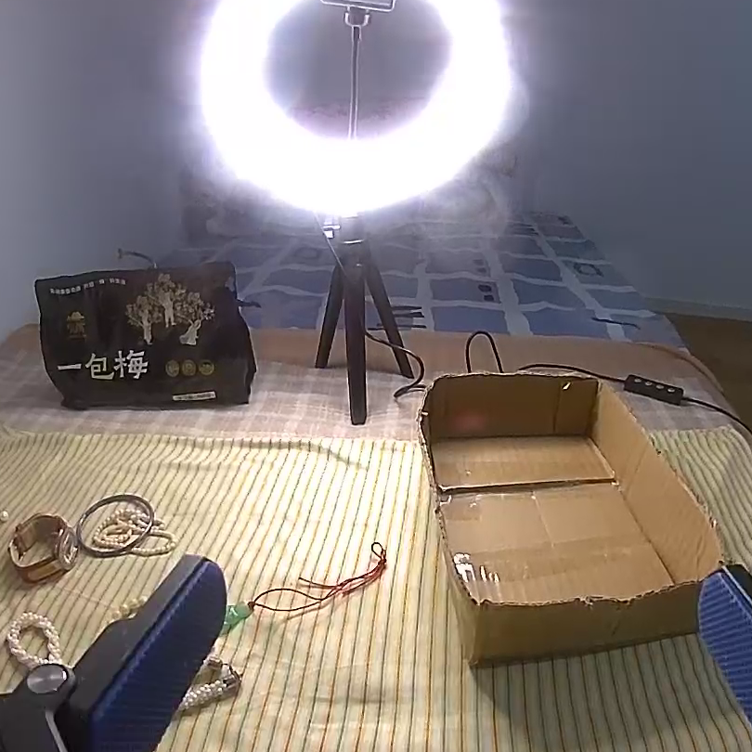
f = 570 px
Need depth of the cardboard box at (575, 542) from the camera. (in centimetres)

41.3cm

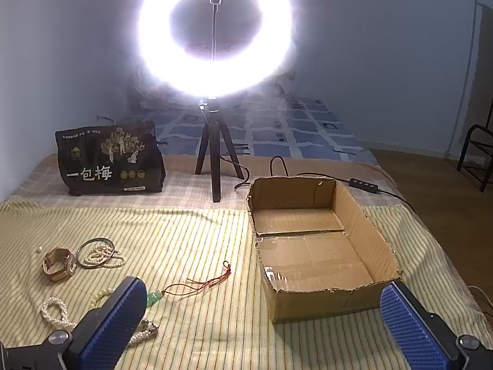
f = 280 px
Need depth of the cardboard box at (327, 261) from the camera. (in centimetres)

41.2cm

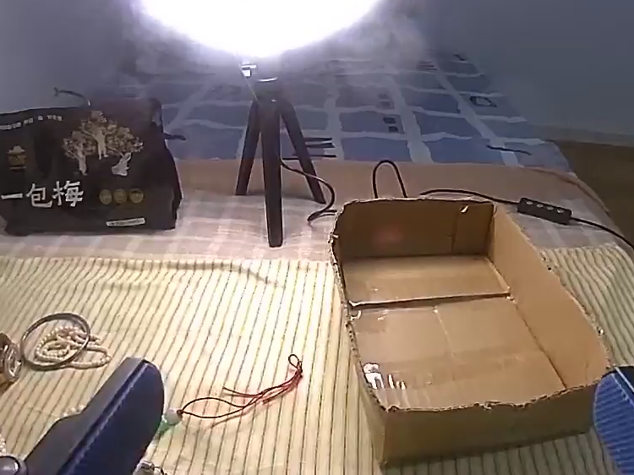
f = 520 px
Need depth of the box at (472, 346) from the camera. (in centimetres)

42.0cm

